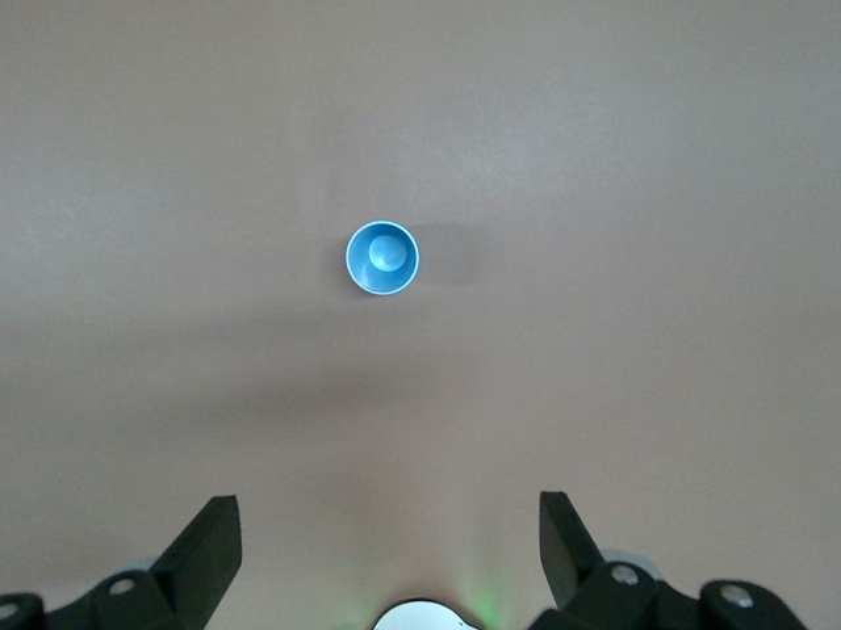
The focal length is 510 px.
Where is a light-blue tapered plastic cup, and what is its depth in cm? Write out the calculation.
Location: (384, 255)
Edges: (382, 221), (382, 294)
Span in the image = 294 - 221 = 73 px
Actual span ~ 8.6 cm
Distance = focal length * actual span / span in the image = 510 * 8.6 / 73 = 60.1 cm
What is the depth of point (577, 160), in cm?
61.1
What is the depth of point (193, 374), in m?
0.671
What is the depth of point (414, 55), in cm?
59.2
